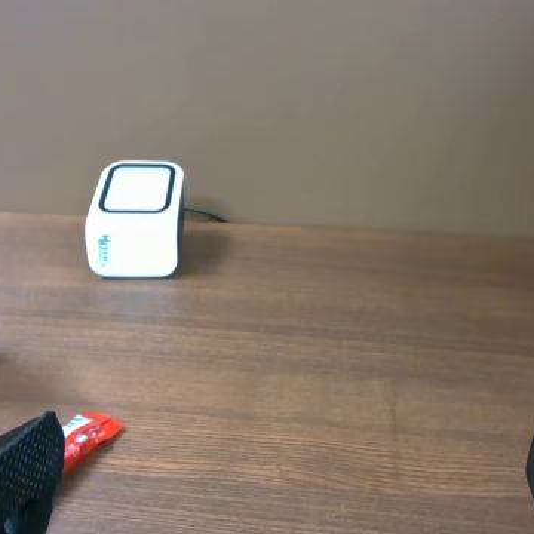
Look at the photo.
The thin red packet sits 31 cm from the camera.
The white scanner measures 9 cm across.
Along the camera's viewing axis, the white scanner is 48 cm out.
